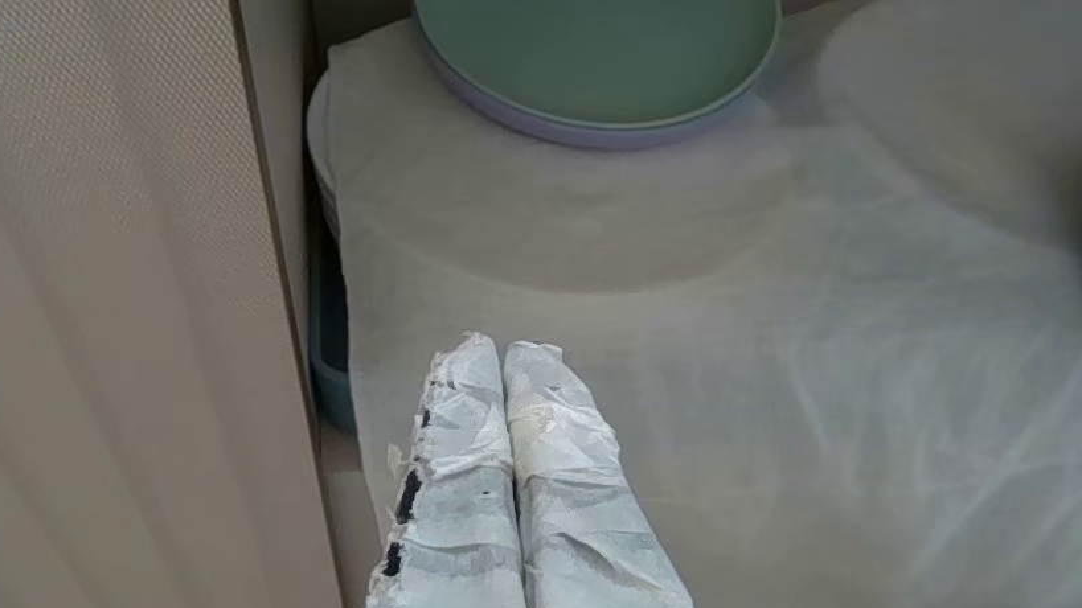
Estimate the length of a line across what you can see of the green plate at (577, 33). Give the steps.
Real size ≈ 18.9 cm
Edge pixels: (423, 33), (777, 33)
Size in pixels = 777 − 423 = 354 px
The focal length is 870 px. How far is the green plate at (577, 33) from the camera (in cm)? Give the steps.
Depth = focal length × real size / size in pixels = 870 × 18.9 / 354 = 46.4 cm
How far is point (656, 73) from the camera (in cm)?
46.6
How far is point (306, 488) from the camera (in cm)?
36.1
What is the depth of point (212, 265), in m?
0.263
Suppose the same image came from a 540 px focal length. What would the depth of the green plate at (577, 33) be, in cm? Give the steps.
Depth = focal length × real size / size in pixels = 540 × 18.9 / 354 = 28.8 cm
